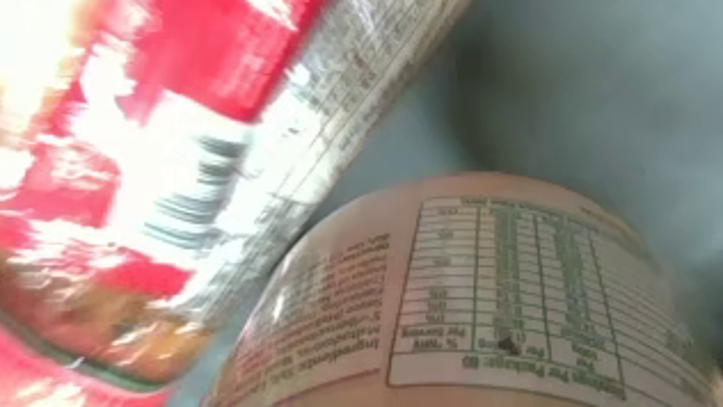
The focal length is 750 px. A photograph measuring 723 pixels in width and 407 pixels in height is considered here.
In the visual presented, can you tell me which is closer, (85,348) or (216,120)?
(216,120)

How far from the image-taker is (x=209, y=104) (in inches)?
5.14

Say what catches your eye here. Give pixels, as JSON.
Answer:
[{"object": "jar", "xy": [490, 325]}]

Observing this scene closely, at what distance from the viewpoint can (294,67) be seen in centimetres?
13.0

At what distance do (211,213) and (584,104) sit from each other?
82 millimetres

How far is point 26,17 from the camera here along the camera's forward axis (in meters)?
0.14

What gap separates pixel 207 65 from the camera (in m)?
0.13

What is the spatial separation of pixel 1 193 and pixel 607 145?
0.12 m

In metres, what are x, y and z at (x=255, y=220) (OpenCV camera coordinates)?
(-0.020, 0.003, 0.147)

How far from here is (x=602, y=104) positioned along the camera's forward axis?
0.16 m

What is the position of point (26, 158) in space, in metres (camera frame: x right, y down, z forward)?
(-0.059, -0.008, 0.142)

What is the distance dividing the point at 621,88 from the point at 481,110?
31 millimetres

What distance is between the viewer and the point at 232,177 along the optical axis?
139 millimetres

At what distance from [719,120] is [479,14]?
0.190 feet

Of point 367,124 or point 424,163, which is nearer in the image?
point 367,124

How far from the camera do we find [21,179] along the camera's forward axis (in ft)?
0.47

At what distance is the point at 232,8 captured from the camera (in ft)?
0.41
